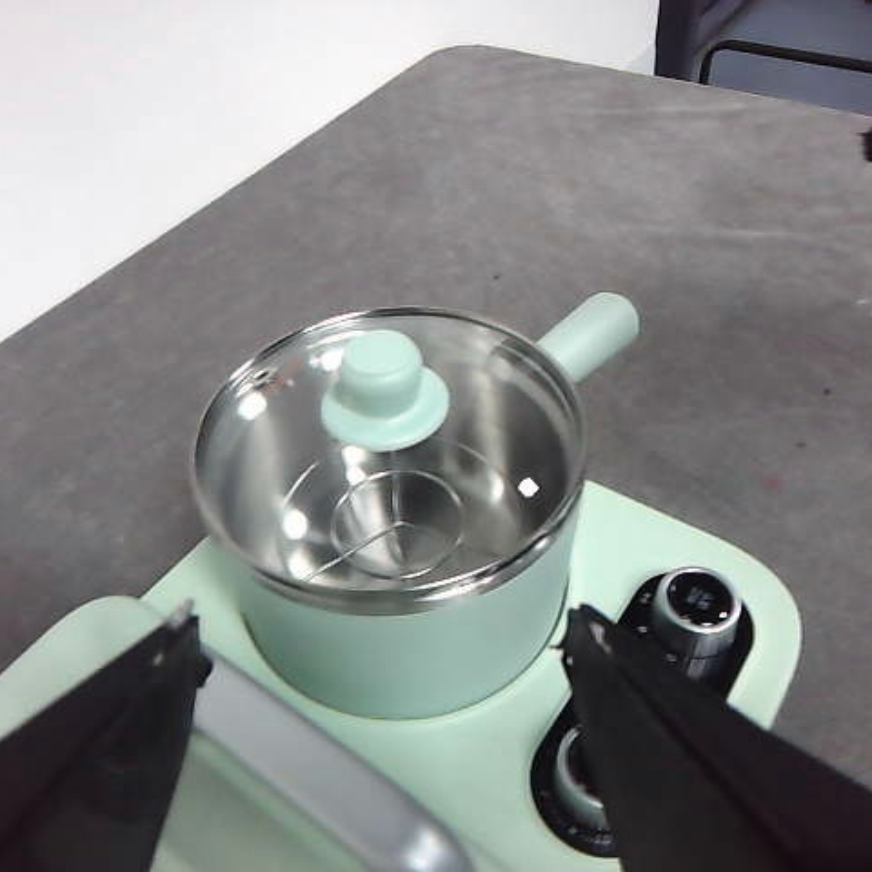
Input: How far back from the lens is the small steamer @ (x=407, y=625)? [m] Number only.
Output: 0.288
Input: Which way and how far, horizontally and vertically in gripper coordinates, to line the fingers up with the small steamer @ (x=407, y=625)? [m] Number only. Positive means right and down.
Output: [+0.007, +0.092]
